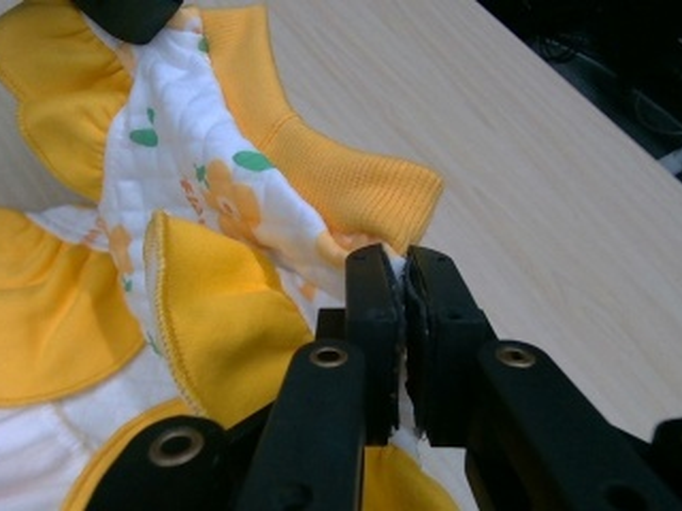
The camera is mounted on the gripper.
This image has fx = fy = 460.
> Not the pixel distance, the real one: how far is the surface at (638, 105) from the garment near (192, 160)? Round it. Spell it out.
One hundred eighty centimetres.
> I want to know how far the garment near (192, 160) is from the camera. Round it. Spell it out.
Twelve centimetres.
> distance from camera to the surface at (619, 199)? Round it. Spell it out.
Thirty-three centimetres.
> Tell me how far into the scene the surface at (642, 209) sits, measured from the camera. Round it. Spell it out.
Thirty-two centimetres.
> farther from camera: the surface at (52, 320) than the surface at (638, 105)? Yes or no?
No.
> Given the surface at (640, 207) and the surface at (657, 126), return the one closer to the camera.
The surface at (640, 207).
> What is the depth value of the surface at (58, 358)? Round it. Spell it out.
Nineteen centimetres.
